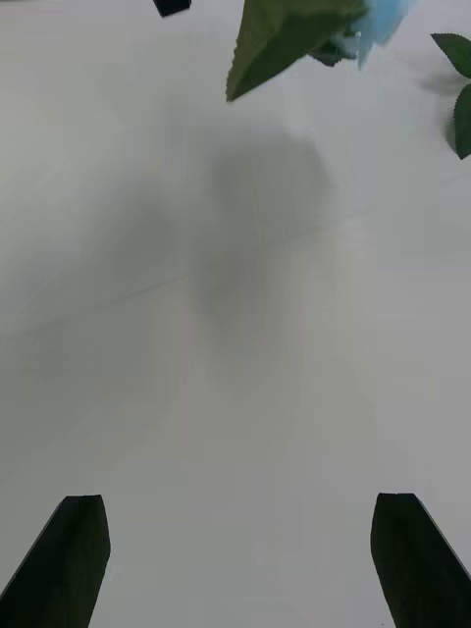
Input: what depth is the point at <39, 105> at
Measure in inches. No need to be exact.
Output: 17 in
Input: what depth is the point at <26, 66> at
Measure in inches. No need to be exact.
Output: 18 in
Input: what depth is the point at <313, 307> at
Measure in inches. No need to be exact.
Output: 12 in
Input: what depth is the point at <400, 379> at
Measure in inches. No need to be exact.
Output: 11 in
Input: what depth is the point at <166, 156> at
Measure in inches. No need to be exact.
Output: 15 in
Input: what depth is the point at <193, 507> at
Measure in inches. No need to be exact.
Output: 11 in
